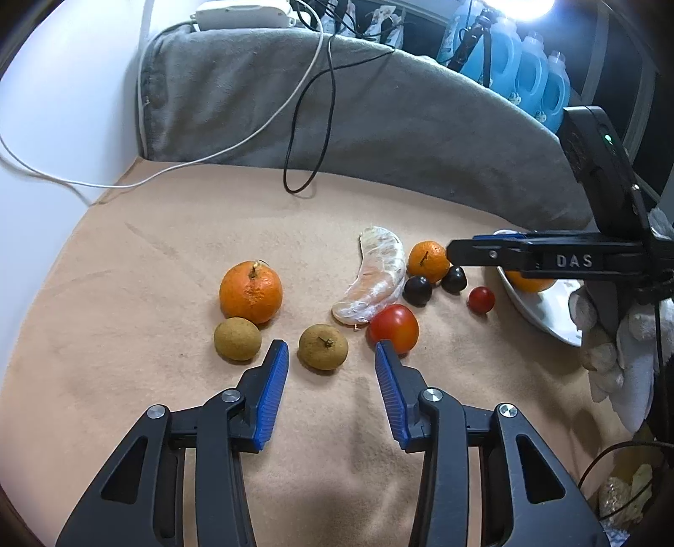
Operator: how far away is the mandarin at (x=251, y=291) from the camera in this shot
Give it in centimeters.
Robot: 14.8 cm
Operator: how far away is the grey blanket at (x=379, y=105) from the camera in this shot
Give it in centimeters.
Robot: 25.7 cm
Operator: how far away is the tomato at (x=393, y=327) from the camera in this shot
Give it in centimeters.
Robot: 15.5 cm
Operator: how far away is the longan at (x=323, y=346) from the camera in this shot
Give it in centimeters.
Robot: 13.9 cm
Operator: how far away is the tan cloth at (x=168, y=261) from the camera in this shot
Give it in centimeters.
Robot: 17.8 cm
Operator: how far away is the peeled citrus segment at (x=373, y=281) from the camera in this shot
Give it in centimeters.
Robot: 18.5 cm
